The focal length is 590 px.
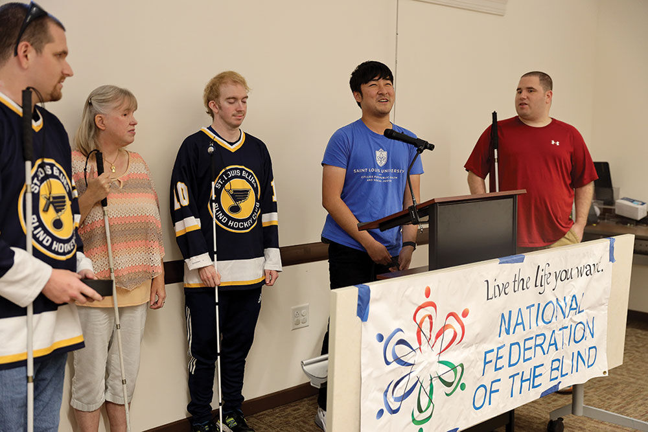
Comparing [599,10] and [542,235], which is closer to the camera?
[542,235]

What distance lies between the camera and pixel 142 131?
268cm

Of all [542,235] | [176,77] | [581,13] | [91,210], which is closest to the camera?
[91,210]

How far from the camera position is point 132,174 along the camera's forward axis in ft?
7.97

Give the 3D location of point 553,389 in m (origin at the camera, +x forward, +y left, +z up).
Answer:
(2.38, -0.93, -0.70)

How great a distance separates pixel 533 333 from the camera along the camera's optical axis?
2262 mm

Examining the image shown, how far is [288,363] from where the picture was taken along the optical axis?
334 centimetres

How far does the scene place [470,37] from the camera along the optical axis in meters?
4.14

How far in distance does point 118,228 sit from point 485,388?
60.4 inches

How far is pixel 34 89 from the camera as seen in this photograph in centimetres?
154

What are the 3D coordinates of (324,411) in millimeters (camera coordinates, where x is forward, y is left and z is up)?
(2893, -5, -958)

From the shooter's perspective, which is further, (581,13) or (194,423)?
(581,13)

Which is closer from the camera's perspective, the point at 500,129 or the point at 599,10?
the point at 500,129

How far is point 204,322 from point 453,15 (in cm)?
266

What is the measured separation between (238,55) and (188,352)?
4.90ft

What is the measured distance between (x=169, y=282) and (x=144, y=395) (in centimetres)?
53

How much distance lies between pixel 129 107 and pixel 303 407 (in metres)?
1.87

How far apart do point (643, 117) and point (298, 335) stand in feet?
11.7

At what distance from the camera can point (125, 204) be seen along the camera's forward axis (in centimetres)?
239

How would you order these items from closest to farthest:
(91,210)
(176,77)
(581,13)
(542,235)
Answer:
1. (91,210)
2. (176,77)
3. (542,235)
4. (581,13)

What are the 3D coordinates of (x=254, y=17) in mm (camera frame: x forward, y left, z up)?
(3012, 352, 1014)

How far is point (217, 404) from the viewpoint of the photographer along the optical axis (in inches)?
119

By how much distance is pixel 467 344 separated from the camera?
79.4 inches
